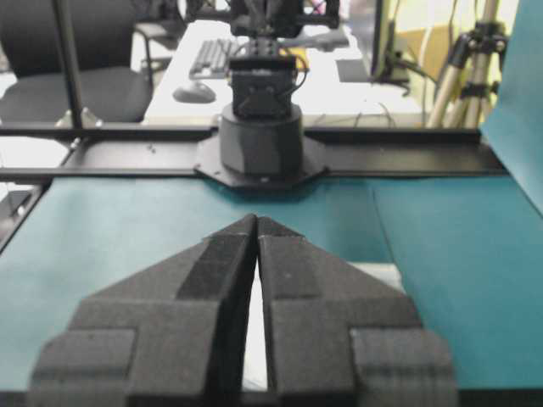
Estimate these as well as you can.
Judging by eye, the point at x=229, y=256 is 122 millimetres from the camera.
Of the point at x=130, y=68 and the point at x=34, y=146, the camera is farther from the point at x=130, y=68.
The Euclidean distance from the point at x=140, y=129 to the point at x=66, y=180 measures 175 millimetres.
Seen from the camera, the point at x=140, y=129 lies at a depth of 910 millimetres.
The camera is separated from the point at x=211, y=203 by 730 millimetres.
In this image, the depth of the point at x=428, y=188 is roughly 773 millimetres.
